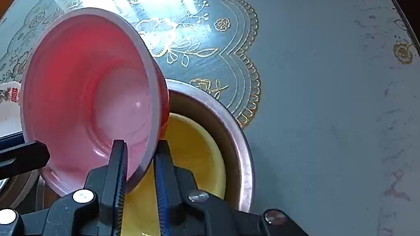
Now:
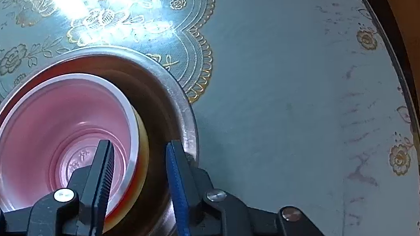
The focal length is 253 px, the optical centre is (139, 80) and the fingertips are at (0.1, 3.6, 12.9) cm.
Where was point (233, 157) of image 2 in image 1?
[286, 184]
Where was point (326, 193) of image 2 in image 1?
[364, 211]
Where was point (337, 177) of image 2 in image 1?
[375, 195]
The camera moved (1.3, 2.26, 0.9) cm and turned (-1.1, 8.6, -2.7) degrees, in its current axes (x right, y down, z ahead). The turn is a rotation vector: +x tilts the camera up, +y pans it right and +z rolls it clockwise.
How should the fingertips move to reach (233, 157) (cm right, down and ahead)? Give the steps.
Same point in image 1: (286, 184)
Lens distortion: too large to triangulate
Depth ≈ 17.5 cm
Right of the camera ≈ 7.1 cm
Down from the camera ≈ 5.8 cm
From the fingertips = (right, down, depth) - fingertips = (7.1, 5.8, 17.5) - (0.1, 3.6, 12.9) = (7.0, 2.2, 4.6) cm
Between the fingers? no
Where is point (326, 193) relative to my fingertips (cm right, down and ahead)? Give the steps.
Same point in image 1: (364, 211)
Lens distortion: too large to triangulate
Depth ≈ 13.1 cm
Right of the camera ≈ 13.4 cm
Down from the camera ≈ 8.1 cm
From the fingertips = (right, down, depth) - fingertips = (13.4, 8.1, 13.1) - (0.1, 3.6, 12.9) = (13.3, 4.5, 0.2) cm
Between the fingers? no
